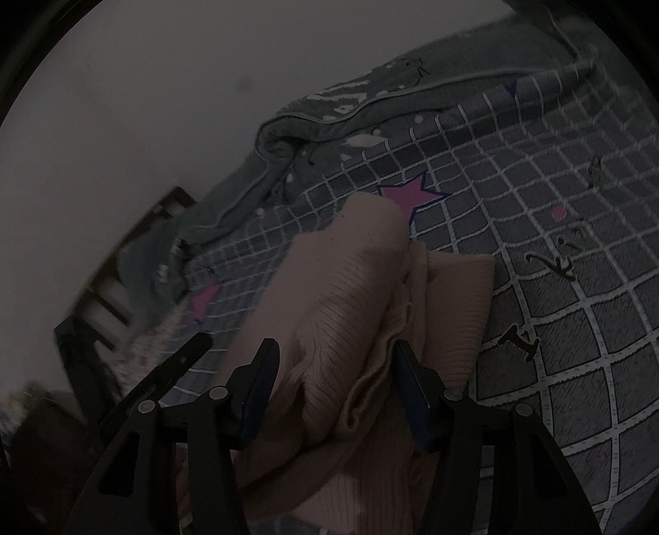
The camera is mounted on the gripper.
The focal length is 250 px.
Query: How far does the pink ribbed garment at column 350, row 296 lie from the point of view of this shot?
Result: That's 4.4 in.
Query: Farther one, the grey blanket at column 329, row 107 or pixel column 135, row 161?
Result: Looks like pixel column 135, row 161.
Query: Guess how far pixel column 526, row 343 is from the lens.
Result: Its depth is about 4.4 in.
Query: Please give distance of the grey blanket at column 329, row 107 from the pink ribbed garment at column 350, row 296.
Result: I get 20.4 in.
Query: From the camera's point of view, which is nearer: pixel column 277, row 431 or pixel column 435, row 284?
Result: pixel column 277, row 431
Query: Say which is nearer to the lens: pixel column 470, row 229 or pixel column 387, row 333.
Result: That would be pixel column 387, row 333.
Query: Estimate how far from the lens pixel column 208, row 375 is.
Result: Around 12.1 in.
